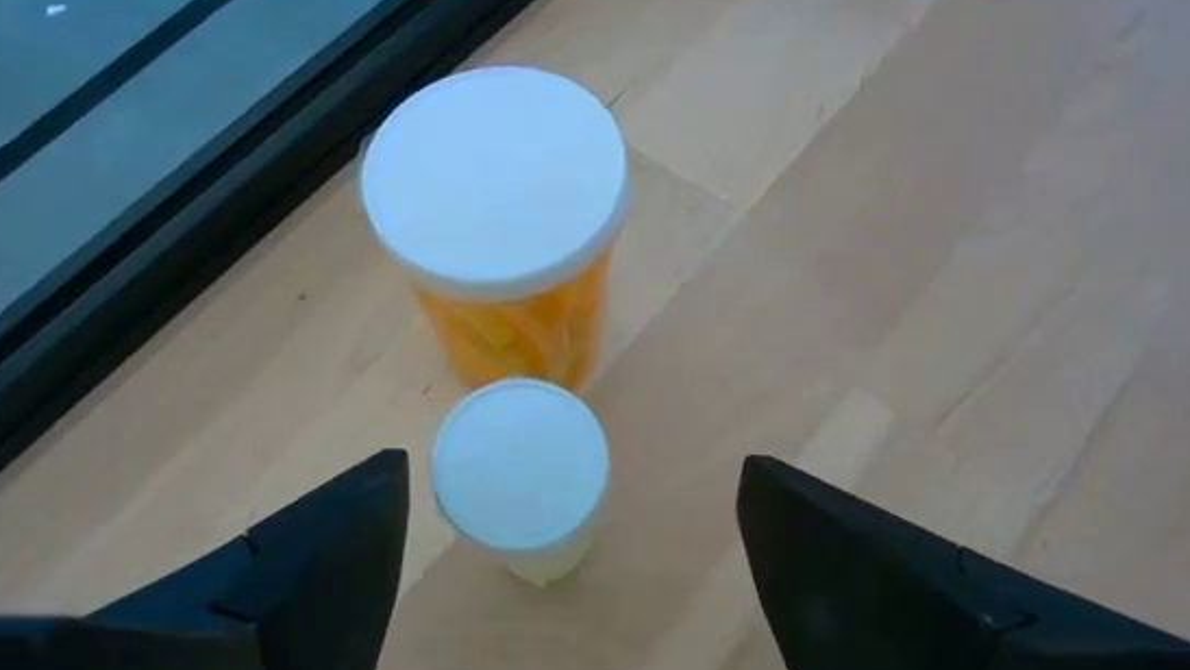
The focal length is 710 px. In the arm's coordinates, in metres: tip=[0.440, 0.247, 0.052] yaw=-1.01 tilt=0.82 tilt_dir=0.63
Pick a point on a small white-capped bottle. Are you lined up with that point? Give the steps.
Small white-capped bottle: pixel (523, 475)
Going straight down, the gripper lands at: (578, 489)
Error right in the image ≈ -0.008 m
Error up in the image ≈ 0.000 m
Image right, in the arm's axes = (cos(yaw), sin(yaw)) = (cos(-1.01), sin(-1.01)) = (0.532, -0.847)
Image up, in the arm's axes = (-sin(yaw), cos(yaw)) = (0.847, 0.532)
Move = error right × image right + error up × image up = -0.008 × (0.532, -0.847) + 0.000 × (0.847, 0.532) = (-0.004, 0.007) m
Goal = tip + move = (0.440, 0.247) + (-0.004, 0.007) = (0.436, 0.254) m
Distance to move = √((-0.004)² + 0.007²) = 0.008 m
Lined up (within 0.02 m)? 0.008 < 0.02, so yes
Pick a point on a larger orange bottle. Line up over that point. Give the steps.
Larger orange bottle: pixel (497, 209)
Going straight down, the gripper lands at: (578, 489)
Error right in the image ≈ -0.012 m
Error up in the image ≈ 0.043 m
Image right, in the arm's axes = (cos(yaw), sin(yaw)) = (cos(-1.01), sin(-1.01)) = (0.532, -0.847)
Image up, in the arm's axes = (-sin(yaw), cos(yaw)) = (0.847, 0.532)
Move = error right × image right + error up × image up = -0.012 × (0.532, -0.847) + 0.043 × (0.847, 0.532) = (0.030, 0.033) m
Goal = tip + move = (0.440, 0.247) + (0.030, 0.033) = (0.470, 0.280) m
Distance to move = √(0.030² + 0.033²) = 0.045 m
Already lined up (within 0.02 m)? 0.045 ≥ 0.02, so no
